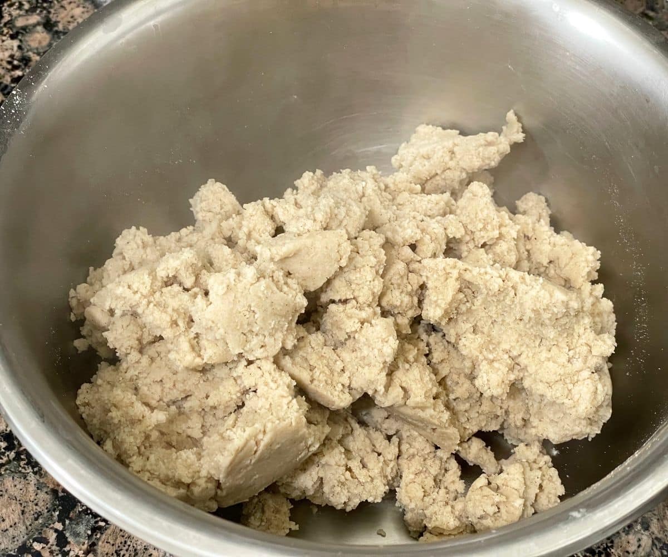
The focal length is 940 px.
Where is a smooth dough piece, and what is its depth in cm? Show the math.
Location: (201, 424)
Edge pixels: (77, 404), (319, 443)
Size in pixels = √((319 - 77)² + (443 - 404)²) = 245 px
Physical size ≈ 6.9 cm
Depth = focal length × physical size / size in pixels = 940 × 6.9 / 245 = 26.5 cm
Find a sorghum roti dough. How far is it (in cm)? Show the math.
Location: (354, 343)
Edge pixels: (77, 347), (614, 323)
Size in pixels = √((614 - 77)² + (347 - 323)²) = 538 px
Physical size ≈ 16.2 cm
Depth = focal length × physical size / size in pixels = 940 × 16.2 / 538 = 28.3 cm
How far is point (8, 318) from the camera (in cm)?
25.1
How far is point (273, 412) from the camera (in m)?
0.258
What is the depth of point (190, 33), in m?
0.300
